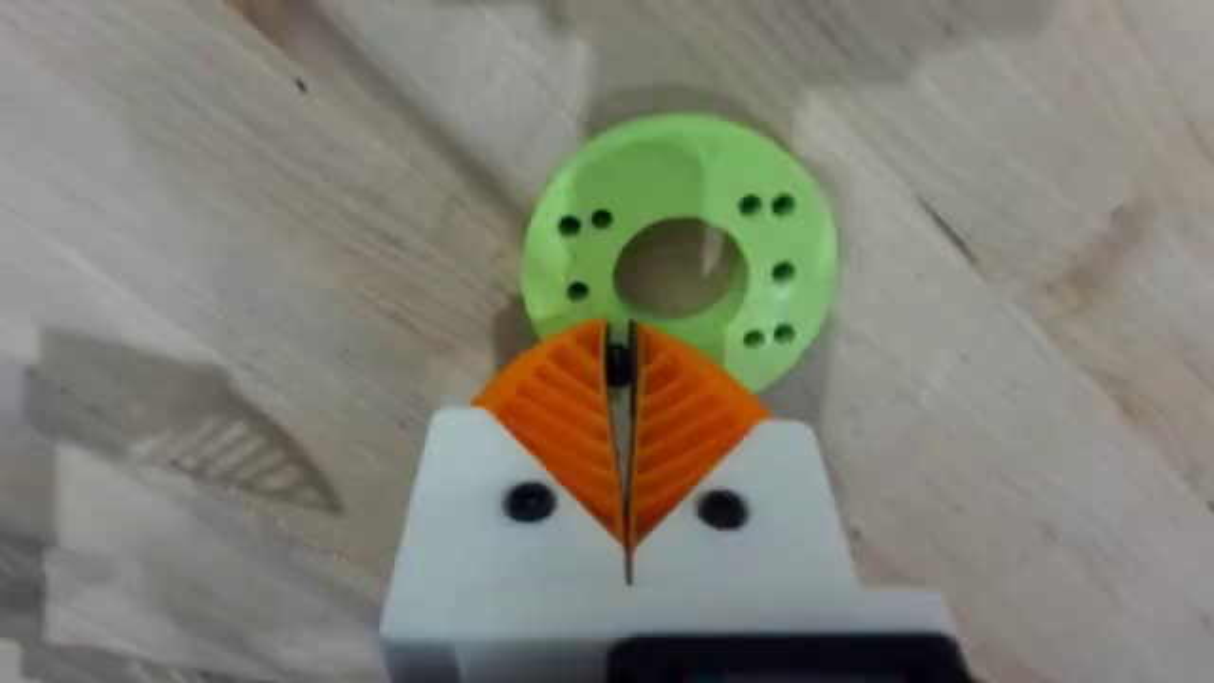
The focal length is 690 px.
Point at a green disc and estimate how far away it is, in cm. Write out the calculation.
Location: (676, 164)
Opposite edges: (540, 203), (835, 280)
Size in pixels = sqrt((835 - 540)**2 + (280 - 203)**2) = 305 px
Real size ~ 9.0 cm
Distance from the camera = focal length * real size / size in pixels = 690 * 9.0 / 305 = 20.4 cm
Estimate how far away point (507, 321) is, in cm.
21.8
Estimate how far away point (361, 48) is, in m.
0.189
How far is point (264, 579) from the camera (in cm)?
25.4
